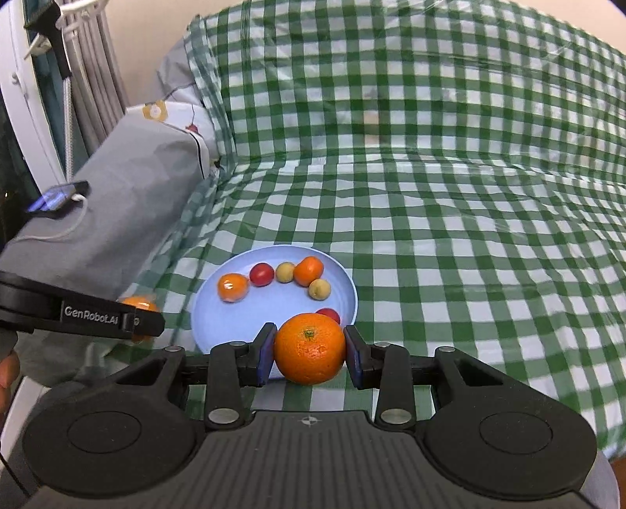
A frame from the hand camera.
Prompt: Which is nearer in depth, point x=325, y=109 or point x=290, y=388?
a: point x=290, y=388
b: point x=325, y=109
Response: a: point x=290, y=388

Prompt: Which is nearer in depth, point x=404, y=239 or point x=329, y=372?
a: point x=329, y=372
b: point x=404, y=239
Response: a: point x=329, y=372

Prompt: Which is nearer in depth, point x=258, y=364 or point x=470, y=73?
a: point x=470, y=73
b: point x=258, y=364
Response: b: point x=258, y=364

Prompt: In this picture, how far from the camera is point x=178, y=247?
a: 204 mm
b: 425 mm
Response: b: 425 mm

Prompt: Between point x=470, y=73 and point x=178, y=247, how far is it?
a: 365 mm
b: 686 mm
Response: b: 686 mm

